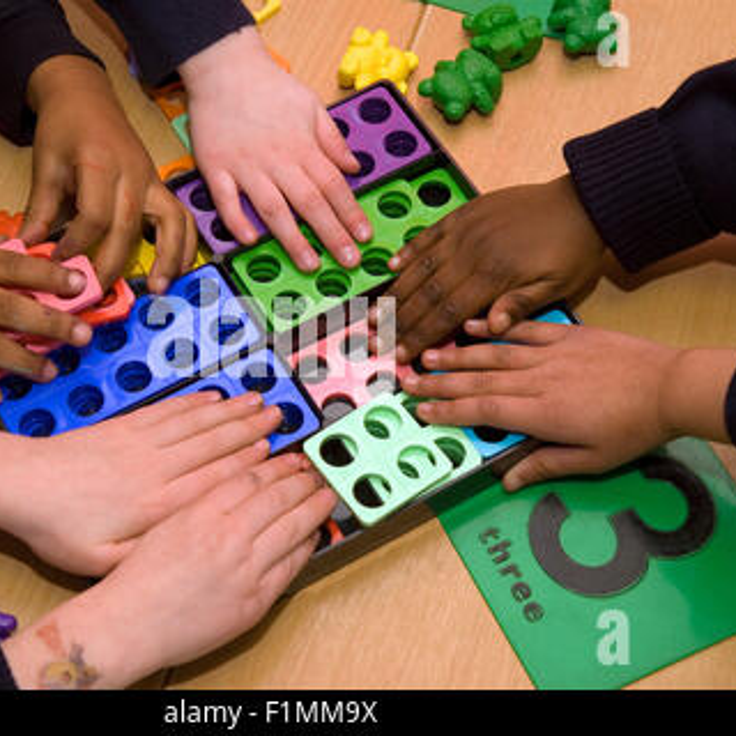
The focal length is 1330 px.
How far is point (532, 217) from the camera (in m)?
0.501
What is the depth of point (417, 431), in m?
0.473
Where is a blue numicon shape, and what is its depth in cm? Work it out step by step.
Pixel: (134, 357)
Endpoints: (3, 424), (240, 302)
Span in the image = √((240 - 3)² + (424 - 302)²) = 267 px
Real span ≈ 9.9 cm
Distance from the camera = focal length × real span / span in the image = 1330 × 9.9 / 267 = 49.3 cm
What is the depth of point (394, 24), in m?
0.572
